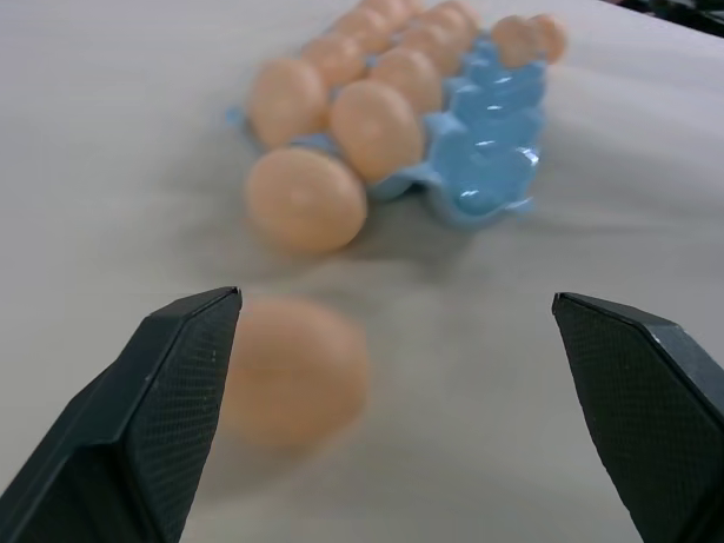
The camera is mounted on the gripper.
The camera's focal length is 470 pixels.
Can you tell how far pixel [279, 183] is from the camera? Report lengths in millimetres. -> 176 mm
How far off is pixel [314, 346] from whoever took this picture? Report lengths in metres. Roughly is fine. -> 0.12 m
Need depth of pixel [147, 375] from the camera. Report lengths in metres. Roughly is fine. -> 0.06 m
